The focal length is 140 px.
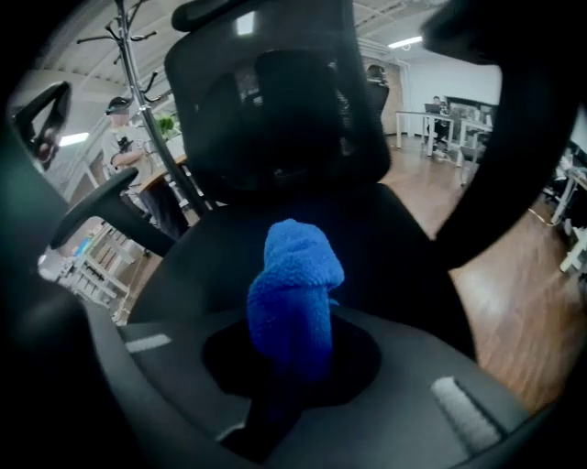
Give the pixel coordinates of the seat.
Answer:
(393, 239)

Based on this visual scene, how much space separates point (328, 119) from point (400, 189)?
4.913 feet

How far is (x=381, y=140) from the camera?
0.219 m

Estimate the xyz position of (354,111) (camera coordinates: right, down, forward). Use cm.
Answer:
(10.8, -21.8, 19.1)

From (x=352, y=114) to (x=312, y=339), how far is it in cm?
31.6

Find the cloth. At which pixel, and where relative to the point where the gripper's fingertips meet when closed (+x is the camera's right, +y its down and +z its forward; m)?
[294, 294], offset (0.007, -0.023, -0.042)

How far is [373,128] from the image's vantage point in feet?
0.678

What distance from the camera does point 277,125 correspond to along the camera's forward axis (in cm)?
22.1

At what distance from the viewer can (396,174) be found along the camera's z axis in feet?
4.811

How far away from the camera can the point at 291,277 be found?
0.066 m

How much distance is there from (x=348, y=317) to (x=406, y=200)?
4.901 ft

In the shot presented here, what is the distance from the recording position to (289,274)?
0.067 metres

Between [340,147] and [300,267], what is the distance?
26.9 centimetres

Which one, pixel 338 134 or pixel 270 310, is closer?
pixel 270 310

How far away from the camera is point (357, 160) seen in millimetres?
255

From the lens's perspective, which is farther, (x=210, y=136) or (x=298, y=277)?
(x=210, y=136)

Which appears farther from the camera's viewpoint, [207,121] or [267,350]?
[207,121]

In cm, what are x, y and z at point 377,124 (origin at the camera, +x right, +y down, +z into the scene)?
(15.6, -20.4, 19.9)

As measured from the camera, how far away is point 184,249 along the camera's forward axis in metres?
0.252
